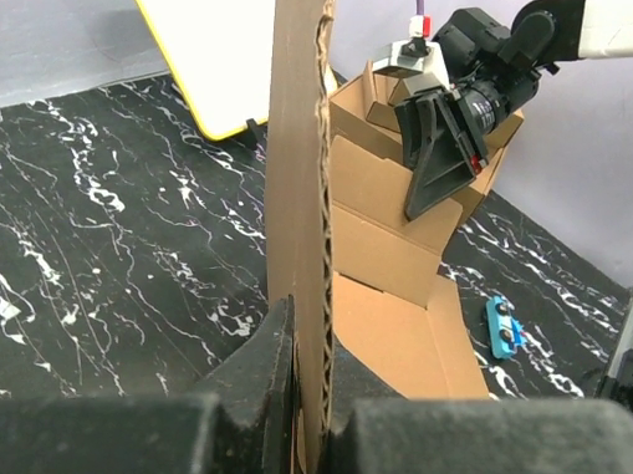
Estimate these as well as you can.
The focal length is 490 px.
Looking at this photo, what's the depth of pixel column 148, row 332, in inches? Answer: 16.7 in
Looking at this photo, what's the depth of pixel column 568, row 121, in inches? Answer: 29.3 in
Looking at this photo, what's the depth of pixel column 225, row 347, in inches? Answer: 17.4 in
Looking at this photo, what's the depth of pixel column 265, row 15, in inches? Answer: 28.0 in
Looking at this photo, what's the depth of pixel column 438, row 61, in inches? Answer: 19.1 in
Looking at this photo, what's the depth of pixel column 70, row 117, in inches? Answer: 22.8 in
